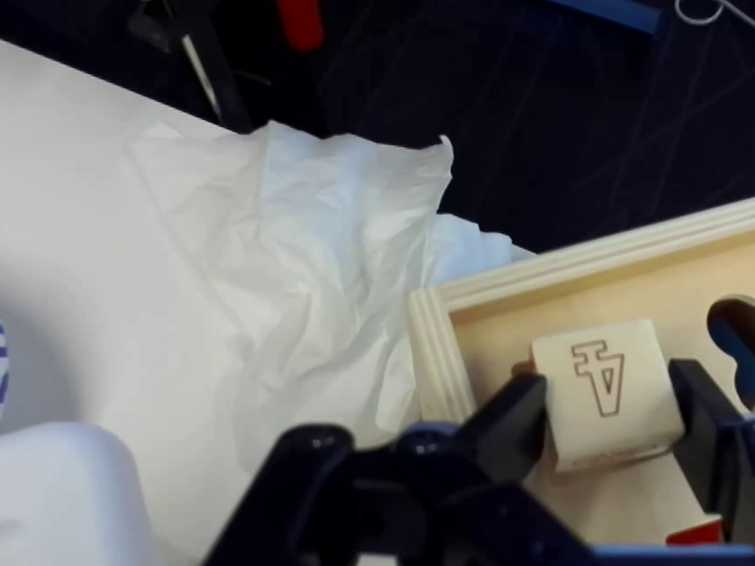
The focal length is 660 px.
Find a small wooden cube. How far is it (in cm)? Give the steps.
Pixel: (613, 408)
Endpoints: (593, 328), (622, 460)
Size in pixels = √((622 - 593)² + (460 - 328)²) = 135 px
Physical size ≈ 3.3 cm
Depth = focal length × physical size / size in pixels = 660 × 3.3 / 135 = 16.1 cm
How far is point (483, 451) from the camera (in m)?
0.12
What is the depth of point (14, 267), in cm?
33.2
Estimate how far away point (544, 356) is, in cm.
16.4
